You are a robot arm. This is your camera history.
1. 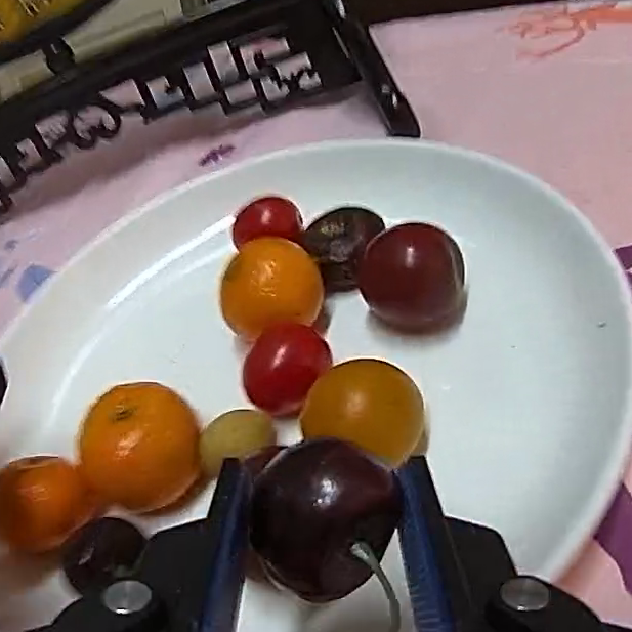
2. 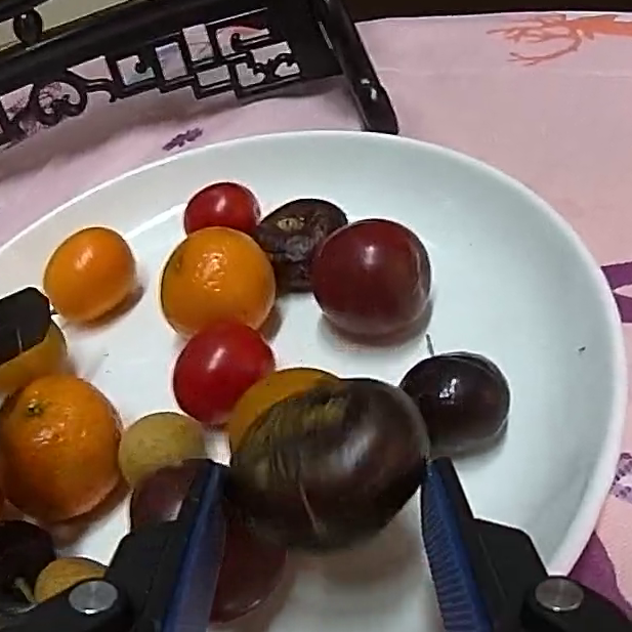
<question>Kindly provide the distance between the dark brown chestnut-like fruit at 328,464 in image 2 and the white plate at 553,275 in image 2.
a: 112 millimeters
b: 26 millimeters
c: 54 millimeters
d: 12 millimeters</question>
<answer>a</answer>
